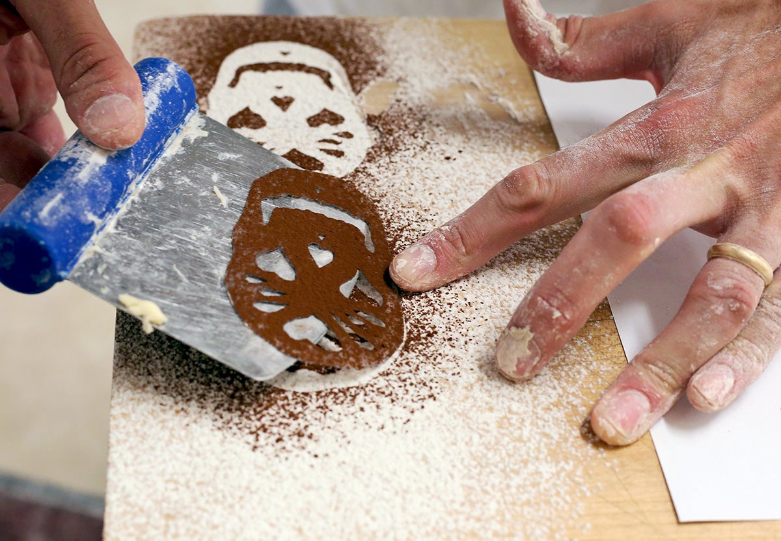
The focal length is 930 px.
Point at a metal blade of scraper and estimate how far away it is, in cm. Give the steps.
Position in the image: (187, 245)
Opposite edges: (187, 123), (192, 346)
Apparent size = sqrt((192 - 187)**2 + (346 - 123)**2) = 223 px
True size ~ 7.9 cm
Distance = focal length * true size / apparent size = 930 * 7.9 / 223 = 32.9 cm
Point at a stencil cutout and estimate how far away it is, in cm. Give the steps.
Position in the image: (314, 272)
Opposite edges: (265, 175), (364, 368)
Apparent size = sqrt((364 - 265)**2 + (368 - 175)**2) = 217 px
True size ~ 7.9 cm
Distance = focal length * true size / apparent size = 930 * 7.9 / 217 = 33.9 cm
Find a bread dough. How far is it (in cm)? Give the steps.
Position in the image: (144, 311)
Opposite edges: (120, 295), (163, 323)
Apparent size = sqrt((163 - 120)**2 + (323 - 295)**2) = 51 px
True size ~ 1.7 cm
Distance = focal length * true size / apparent size = 930 * 1.7 / 51 = 31.0 cm
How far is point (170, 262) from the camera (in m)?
0.327
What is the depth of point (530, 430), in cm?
32.5
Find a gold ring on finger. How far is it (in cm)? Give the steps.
Position in the image: (743, 259)
Opposite edges: (713, 245), (772, 273)
Apparent size = sqrt((772 - 713)**2 + (273 - 245)**2) = 65 px
True size ~ 2.3 cm
Distance = focal length * true size / apparent size = 930 * 2.3 / 65 = 32.9 cm
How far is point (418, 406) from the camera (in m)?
0.327
